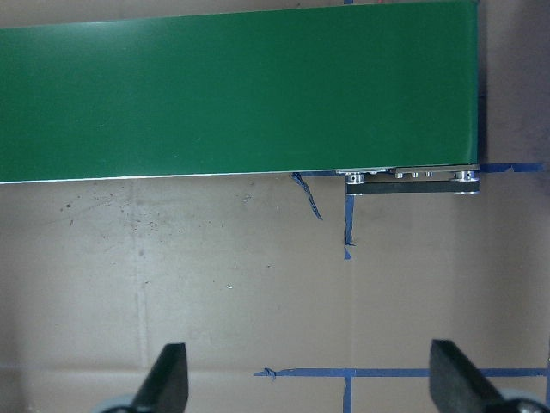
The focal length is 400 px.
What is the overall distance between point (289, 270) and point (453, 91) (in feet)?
0.838

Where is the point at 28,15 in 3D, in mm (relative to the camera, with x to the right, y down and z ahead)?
(-284, -219, 454)

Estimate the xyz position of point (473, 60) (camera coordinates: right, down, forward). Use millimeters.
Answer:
(183, -136, 371)

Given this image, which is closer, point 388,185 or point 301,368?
point 388,185

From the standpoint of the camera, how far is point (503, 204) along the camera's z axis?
45.1 cm

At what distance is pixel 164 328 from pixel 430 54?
41.7cm

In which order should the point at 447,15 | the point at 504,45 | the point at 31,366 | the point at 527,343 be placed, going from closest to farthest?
1. the point at 447,15
2. the point at 504,45
3. the point at 527,343
4. the point at 31,366

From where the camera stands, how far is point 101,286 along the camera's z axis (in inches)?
18.96

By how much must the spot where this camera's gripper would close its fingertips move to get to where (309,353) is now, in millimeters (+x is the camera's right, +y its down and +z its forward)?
(28, 118, 318)

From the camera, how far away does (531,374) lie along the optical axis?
46.8 centimetres

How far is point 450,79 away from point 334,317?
0.285m

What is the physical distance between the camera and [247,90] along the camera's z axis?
0.382 metres

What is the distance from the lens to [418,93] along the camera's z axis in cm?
37.5

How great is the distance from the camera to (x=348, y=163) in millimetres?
382

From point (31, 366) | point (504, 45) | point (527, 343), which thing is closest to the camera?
point (504, 45)

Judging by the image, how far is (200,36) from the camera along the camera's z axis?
1.244 ft

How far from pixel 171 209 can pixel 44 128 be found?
0.501 ft

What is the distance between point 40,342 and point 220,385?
0.751 feet

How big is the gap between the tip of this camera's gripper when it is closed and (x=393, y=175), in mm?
269

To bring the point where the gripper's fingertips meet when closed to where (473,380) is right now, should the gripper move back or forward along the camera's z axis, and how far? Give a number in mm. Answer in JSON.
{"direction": "back", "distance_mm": 45}

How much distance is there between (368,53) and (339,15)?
0.045 meters

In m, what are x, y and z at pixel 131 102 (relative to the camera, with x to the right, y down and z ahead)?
(-0.140, -0.100, 0.387)

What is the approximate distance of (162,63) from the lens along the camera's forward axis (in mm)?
383

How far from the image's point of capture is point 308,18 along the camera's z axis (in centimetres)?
37.3

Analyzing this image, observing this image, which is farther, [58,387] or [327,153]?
[58,387]

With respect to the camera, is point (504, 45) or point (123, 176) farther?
point (504, 45)

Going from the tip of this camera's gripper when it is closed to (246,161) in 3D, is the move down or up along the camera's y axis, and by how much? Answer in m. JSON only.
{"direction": "up", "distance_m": 0.101}
